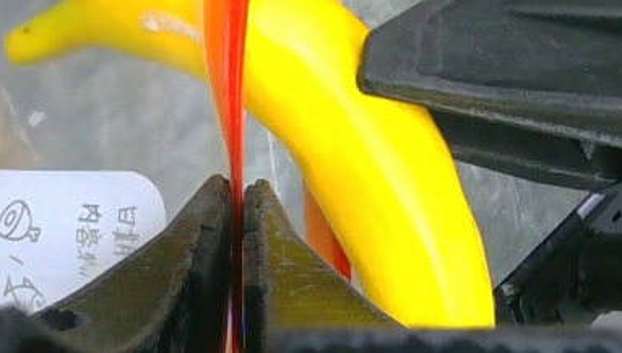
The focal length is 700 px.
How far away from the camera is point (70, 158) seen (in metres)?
0.348

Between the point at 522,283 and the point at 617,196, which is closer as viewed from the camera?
the point at 522,283

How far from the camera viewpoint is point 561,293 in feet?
1.889

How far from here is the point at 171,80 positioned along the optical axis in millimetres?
383

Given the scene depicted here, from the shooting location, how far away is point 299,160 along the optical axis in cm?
16.5

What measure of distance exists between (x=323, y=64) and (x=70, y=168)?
231 millimetres

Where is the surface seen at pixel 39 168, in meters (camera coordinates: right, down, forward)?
(-0.134, -0.004, 0.338)

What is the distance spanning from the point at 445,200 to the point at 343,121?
0.104 feet

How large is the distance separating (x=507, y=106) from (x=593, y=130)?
21 mm

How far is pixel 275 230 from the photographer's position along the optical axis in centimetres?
11.2

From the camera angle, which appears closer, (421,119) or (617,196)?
(421,119)

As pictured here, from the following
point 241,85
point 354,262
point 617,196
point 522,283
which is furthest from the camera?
point 617,196

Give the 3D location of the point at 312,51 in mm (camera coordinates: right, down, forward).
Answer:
(0, -28, 153)

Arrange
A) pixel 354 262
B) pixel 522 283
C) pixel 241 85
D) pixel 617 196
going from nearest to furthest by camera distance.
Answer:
pixel 241 85
pixel 354 262
pixel 522 283
pixel 617 196

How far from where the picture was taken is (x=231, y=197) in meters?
0.132

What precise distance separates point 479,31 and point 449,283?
5.8cm

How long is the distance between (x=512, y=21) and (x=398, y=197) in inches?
1.83

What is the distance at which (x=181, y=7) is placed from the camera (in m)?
0.158

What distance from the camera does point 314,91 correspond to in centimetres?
15.5

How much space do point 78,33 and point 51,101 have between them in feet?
0.602

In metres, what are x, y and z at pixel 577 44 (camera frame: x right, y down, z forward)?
(0.058, -0.029, 0.156)

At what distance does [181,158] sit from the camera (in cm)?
38.6

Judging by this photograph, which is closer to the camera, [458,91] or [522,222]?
[458,91]
